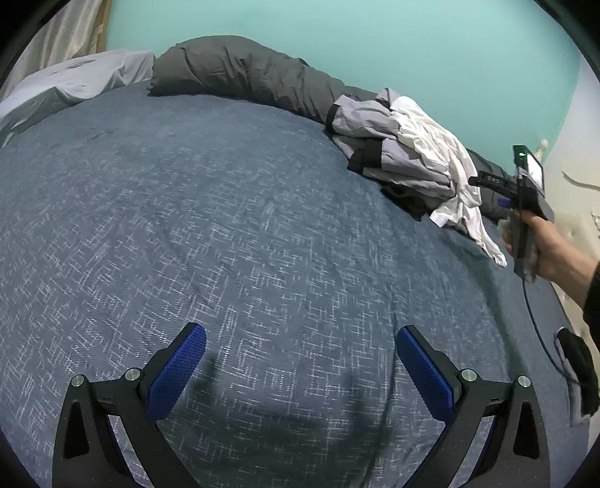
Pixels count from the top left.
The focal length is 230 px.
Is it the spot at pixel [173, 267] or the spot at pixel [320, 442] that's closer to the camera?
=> the spot at pixel [320, 442]
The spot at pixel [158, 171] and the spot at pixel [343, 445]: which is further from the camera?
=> the spot at pixel [158, 171]
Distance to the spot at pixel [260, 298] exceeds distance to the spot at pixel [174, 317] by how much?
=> about 4.0 cm
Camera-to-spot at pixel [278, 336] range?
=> about 18.0 cm
